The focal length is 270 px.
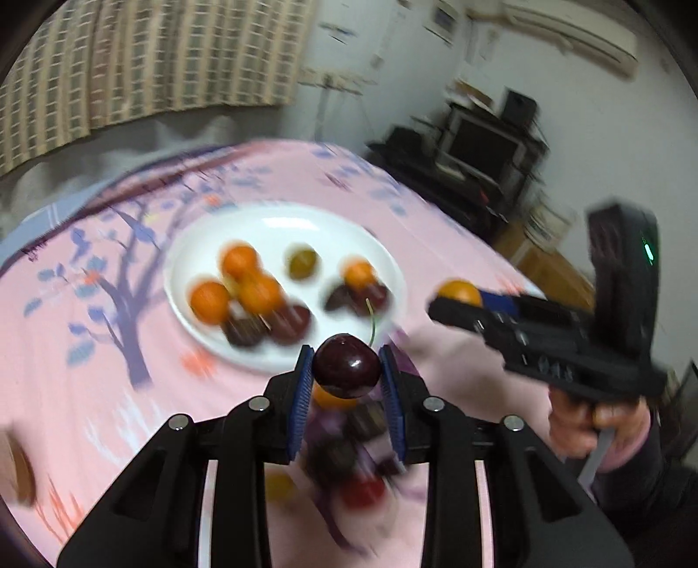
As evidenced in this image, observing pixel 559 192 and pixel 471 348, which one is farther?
pixel 559 192

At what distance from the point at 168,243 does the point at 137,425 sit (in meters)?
0.239

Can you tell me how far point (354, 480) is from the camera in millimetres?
154

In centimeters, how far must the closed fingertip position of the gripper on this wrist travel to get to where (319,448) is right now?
8.6

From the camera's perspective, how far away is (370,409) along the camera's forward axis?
0.192 m

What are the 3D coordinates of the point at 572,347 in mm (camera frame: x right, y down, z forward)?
(110, 29, 93)

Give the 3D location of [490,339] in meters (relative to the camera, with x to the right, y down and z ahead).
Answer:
(0.081, 0.029, 0.133)

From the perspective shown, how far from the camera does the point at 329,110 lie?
3.432ft

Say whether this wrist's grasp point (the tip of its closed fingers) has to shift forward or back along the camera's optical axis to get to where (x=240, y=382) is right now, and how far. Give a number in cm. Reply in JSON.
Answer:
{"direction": "forward", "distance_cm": 7.0}

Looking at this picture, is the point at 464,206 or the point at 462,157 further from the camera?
the point at 462,157

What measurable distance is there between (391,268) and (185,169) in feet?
1.435

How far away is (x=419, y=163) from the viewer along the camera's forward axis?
114.0 cm

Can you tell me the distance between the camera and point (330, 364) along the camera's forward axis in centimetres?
10.6

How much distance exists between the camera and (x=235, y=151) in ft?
1.649

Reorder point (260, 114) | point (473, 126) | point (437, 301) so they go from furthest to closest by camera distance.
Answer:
point (473, 126) → point (260, 114) → point (437, 301)

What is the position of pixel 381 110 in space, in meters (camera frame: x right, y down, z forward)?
(0.191, -0.933, 1.187)

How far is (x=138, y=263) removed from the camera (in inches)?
10.25

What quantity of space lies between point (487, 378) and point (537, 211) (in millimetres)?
1245

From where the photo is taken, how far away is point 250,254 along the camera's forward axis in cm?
26.2

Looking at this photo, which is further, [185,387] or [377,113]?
[377,113]

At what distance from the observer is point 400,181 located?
1.215 m

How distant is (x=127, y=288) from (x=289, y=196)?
313 millimetres

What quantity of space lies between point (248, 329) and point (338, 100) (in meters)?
1.232

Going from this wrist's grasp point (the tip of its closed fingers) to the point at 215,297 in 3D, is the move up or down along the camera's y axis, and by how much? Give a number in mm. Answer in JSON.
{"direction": "up", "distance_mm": 27}

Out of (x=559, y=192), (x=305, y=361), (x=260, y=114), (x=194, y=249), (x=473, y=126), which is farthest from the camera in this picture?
(x=473, y=126)

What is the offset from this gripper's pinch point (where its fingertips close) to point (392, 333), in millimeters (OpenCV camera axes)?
(51, 13, 148)

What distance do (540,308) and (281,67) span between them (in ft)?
3.399
